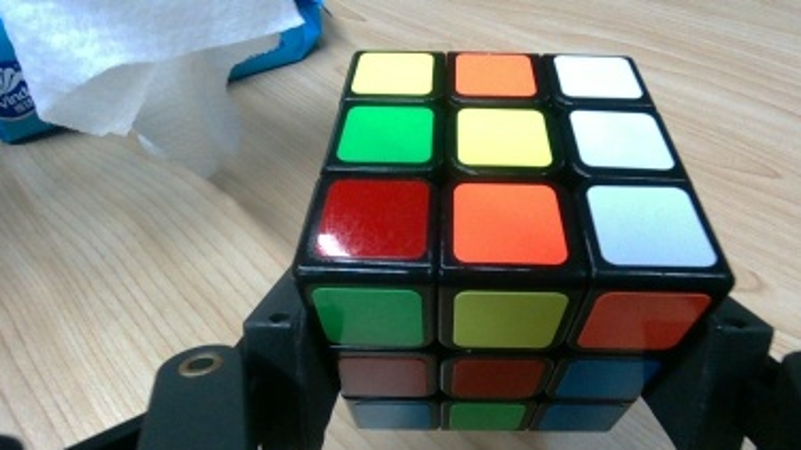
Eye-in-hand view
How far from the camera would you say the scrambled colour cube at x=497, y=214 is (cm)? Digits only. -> 6.8
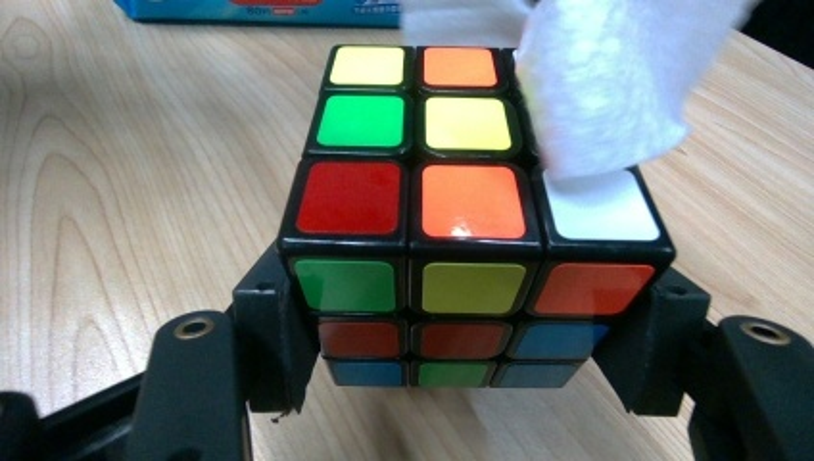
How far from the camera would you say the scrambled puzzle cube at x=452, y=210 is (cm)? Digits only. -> 6.7
